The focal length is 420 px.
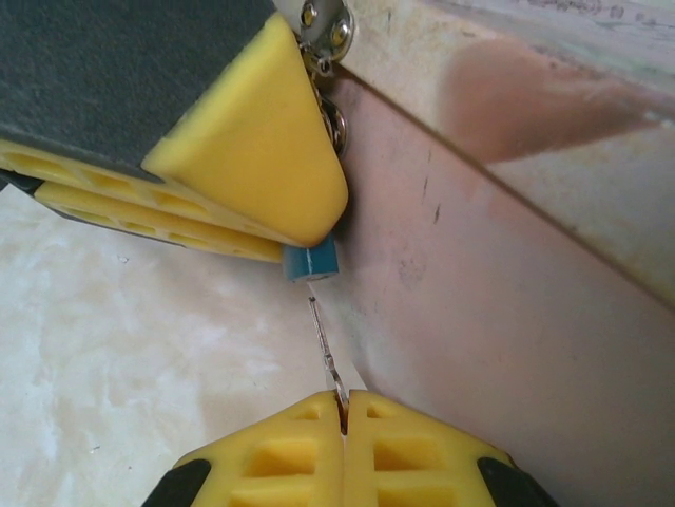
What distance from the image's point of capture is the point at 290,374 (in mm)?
173

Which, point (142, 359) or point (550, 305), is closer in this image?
point (550, 305)

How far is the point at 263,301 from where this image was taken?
19.6 cm

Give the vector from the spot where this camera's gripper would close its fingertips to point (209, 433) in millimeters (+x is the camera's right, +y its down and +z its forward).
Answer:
(-50, 32, 65)

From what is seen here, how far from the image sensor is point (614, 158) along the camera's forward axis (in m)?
0.045

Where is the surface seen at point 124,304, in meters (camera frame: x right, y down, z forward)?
(-0.101, 0.022, 0.196)

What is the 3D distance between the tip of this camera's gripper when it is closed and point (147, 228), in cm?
6.7

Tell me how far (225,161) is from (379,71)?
0.034m

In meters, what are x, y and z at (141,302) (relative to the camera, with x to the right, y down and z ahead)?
(-0.093, 0.021, 0.197)

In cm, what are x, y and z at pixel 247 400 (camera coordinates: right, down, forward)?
(-3.6, 5.7, 16.6)

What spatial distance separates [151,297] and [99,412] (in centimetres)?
5.5

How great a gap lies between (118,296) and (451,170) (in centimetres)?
18.4

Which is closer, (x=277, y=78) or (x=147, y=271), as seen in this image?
(x=277, y=78)

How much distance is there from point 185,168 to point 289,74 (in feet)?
0.081

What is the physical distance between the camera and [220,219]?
7.7cm

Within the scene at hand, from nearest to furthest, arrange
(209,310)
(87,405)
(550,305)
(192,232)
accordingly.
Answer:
(550,305)
(192,232)
(87,405)
(209,310)

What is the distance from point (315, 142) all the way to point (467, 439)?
0.060m

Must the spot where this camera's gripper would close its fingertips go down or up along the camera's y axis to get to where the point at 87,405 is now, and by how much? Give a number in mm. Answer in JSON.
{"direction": "down", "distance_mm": 24}

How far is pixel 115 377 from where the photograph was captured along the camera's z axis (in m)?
0.174

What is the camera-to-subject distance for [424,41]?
6.6 centimetres

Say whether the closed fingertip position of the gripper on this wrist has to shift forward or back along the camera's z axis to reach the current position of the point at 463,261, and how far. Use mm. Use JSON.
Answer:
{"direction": "back", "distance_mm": 23}

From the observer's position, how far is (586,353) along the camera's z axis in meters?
0.054

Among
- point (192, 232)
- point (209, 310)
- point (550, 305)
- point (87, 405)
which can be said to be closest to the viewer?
point (550, 305)

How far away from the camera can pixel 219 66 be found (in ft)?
0.210

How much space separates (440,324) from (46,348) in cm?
18.3

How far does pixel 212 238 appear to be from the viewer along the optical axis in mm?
99
